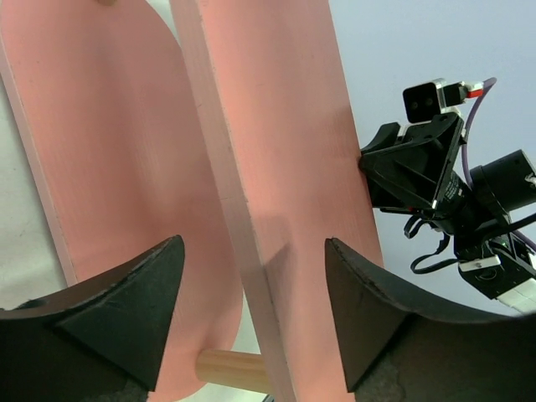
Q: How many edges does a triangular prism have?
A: Nine
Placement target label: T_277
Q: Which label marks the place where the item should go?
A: The item should go to the place labelled T_277.
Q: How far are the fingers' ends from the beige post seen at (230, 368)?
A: Distance is 19.3 cm.
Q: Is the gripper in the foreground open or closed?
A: Open
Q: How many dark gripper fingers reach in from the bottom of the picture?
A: Two
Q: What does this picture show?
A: A close view of pink panels and a wooden rod, with dark gripper fingers in the foreground and black robotic equipment on the right.
